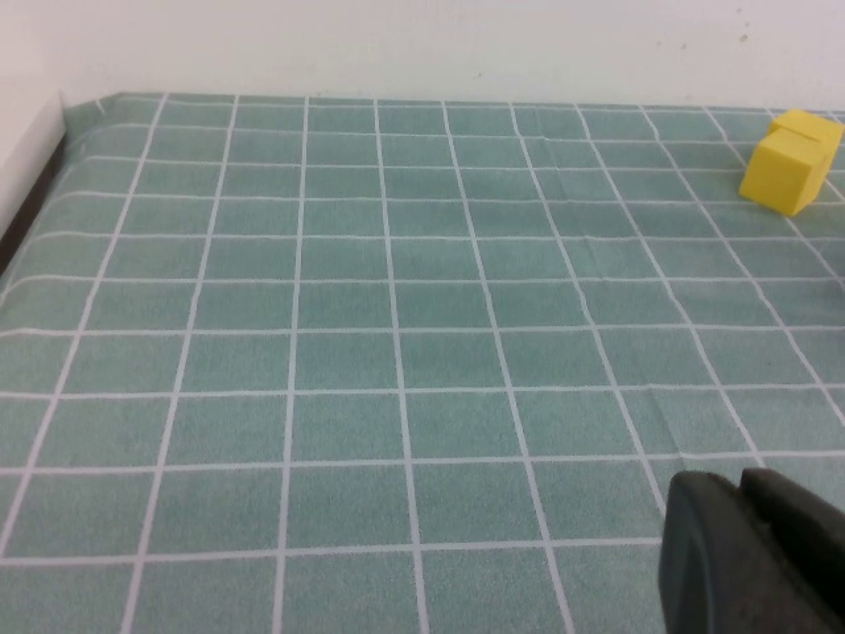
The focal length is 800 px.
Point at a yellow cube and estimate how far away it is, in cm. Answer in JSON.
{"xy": [787, 168], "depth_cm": 48.4}
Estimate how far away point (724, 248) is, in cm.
46.4
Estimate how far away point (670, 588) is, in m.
0.11
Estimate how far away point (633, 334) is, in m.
0.40
